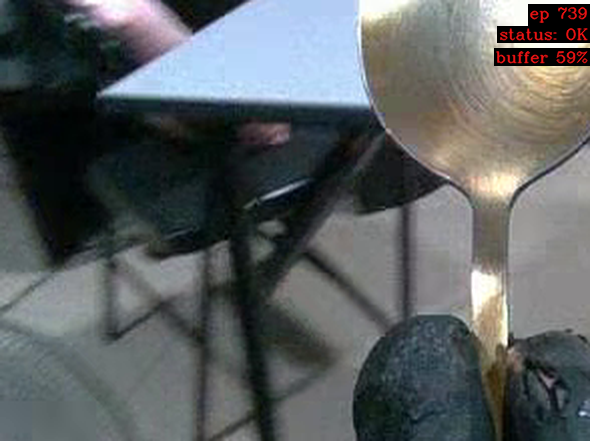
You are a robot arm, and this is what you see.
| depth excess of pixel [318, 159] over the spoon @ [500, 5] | 1.021 m |
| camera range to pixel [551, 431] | 0.067 m |
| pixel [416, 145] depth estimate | 0.127 m |
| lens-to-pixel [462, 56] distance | 0.122 m |
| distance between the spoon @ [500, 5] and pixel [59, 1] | 0.987 m |
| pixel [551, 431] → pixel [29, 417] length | 0.803 m |
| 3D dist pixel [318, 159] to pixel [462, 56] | 1.022 m |
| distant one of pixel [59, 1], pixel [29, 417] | Pixel [59, 1] |
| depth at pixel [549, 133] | 0.119 m |
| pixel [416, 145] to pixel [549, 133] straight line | 0.020 m |
